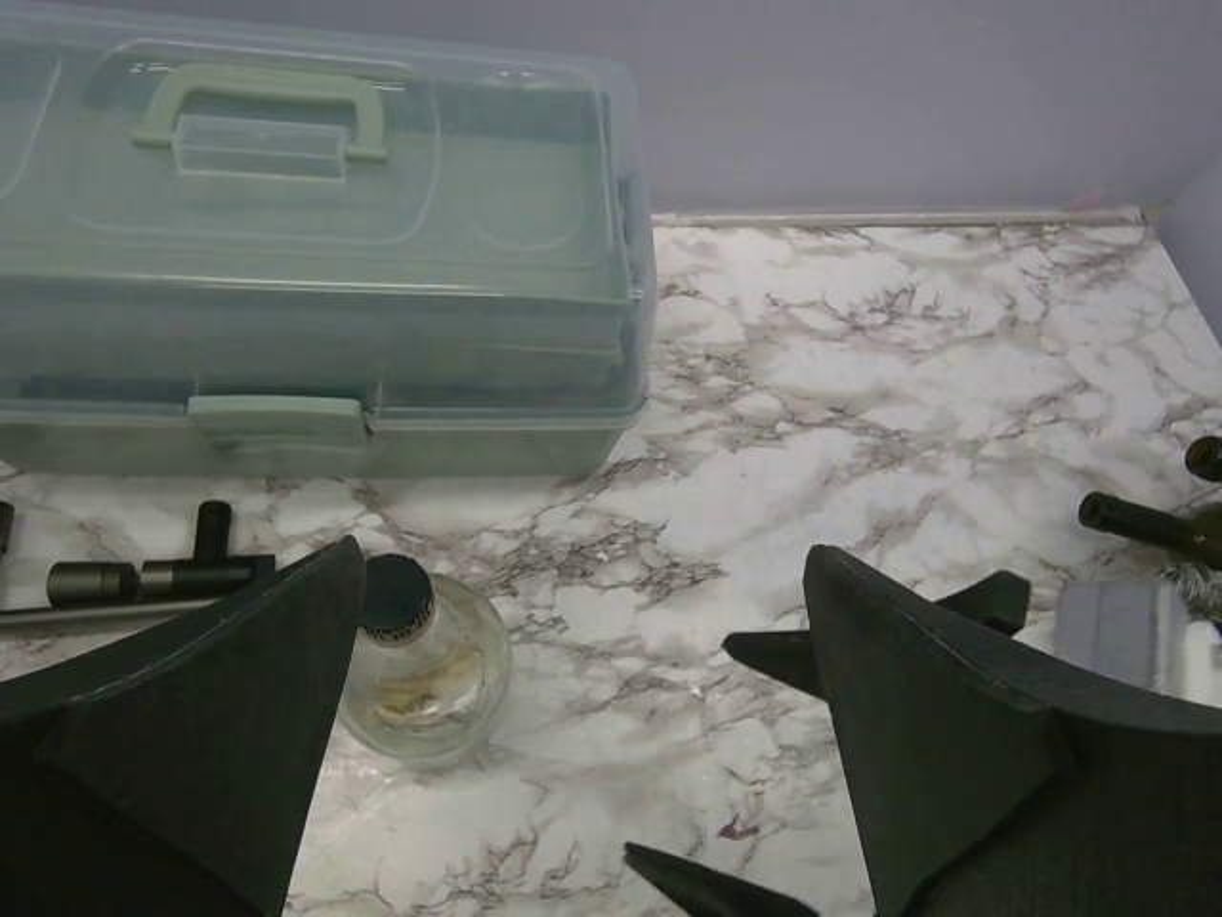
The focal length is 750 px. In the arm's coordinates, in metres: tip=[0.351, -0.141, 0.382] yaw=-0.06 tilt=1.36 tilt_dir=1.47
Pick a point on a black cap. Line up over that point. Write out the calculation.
Black cap: pixel (396, 612)
Spot straight below the gripper: (512, 766)
Gap right in the image ≈ -0.049 m
Gap up in the image ≈ 0.021 m
Image right, in the arm's axes = (cos(yaw), sin(yaw)) = (cos(-0.06), sin(-0.06)) = (0.998, -0.060)
Image up, in the arm's axes = (-sin(yaw), cos(yaw)) = (0.060, 0.998)
Move = gap right * image right + gap up * image up = -0.049 * (0.998, -0.060) + 0.021 * (0.060, 0.998) = (-0.048, 0.024) m
New position = tip + move = (0.351, -0.141) + (-0.048, 0.024) = (0.303, -0.117) m
Distance to move = sqrt((-0.048)^2 + 0.024^2) = 0.054 m
Lined up already (within 0.02 m)? 0.054 >= 0.02, so no
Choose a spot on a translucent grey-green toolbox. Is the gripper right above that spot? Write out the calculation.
Translucent grey-green toolbox: pixel (298, 253)
Spot straight below the gripper: (512, 766)
Gap right in the image ≈ -0.123 m
Gap up in the image ≈ 0.206 m
Image right, in the arm's axes = (cos(yaw), sin(yaw)) = (cos(-0.06), sin(-0.06)) = (0.998, -0.060)
Image up, in the arm's axes = (-sin(yaw), cos(yaw)) = (0.060, 0.998)
Move = gap right * image right + gap up * image up = -0.123 * (0.998, -0.060) + 0.206 * (0.060, 0.998) = (-0.110, 0.213) m
New position = tip + move = (0.351, -0.141) + (-0.110, 0.213) = (0.241, 0.072) m
Distance to move = sqrt((-0.110)^2 + 0.213^2) = 0.240 m
Lined up (within 0.02 m)? 0.240 >= 0.02, so no
